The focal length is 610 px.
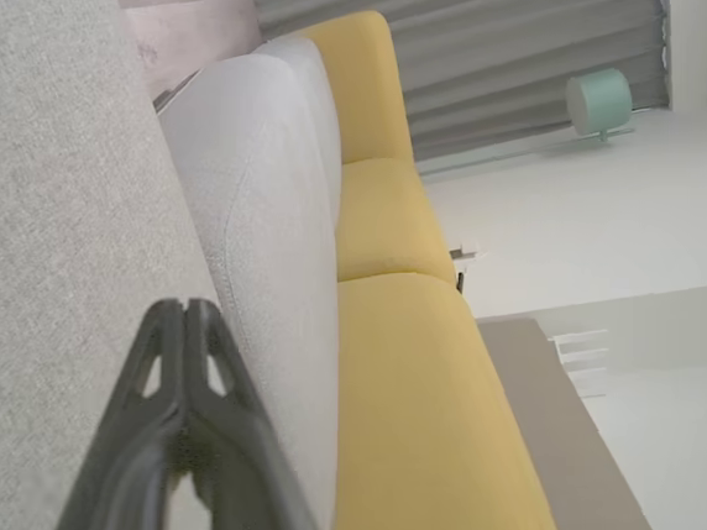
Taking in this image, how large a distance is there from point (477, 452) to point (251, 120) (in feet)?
2.24

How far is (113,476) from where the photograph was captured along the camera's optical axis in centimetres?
6.6

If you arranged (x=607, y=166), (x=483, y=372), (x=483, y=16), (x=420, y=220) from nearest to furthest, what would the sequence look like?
(x=483, y=372) → (x=420, y=220) → (x=607, y=166) → (x=483, y=16)

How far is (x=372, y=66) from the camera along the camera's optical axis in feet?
9.18

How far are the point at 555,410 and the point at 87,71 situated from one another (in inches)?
62.87

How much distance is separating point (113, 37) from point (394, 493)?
900 millimetres

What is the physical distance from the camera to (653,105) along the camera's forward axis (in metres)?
3.77

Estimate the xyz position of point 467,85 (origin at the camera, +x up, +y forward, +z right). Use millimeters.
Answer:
(1004, 3672, 608)

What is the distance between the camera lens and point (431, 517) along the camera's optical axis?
99.5cm

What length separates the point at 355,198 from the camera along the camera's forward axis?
7.890ft

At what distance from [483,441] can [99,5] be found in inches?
40.07

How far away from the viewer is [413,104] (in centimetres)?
370.0

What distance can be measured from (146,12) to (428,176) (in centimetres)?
223.3

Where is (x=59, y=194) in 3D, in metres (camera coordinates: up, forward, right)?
(0.028, 0.218, -0.114)

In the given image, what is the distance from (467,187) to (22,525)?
319.2 cm

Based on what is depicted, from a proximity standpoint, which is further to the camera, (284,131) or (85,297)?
(284,131)

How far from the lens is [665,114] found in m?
3.70

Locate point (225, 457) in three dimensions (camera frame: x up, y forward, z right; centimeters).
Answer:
(-2.3, 7.0, -1.5)

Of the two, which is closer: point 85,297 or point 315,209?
point 85,297

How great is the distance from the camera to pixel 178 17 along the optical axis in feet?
5.89

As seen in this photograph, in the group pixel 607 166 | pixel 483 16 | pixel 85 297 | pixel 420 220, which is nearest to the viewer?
pixel 85 297

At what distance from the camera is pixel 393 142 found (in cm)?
286.9

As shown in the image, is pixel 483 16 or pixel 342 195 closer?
pixel 342 195
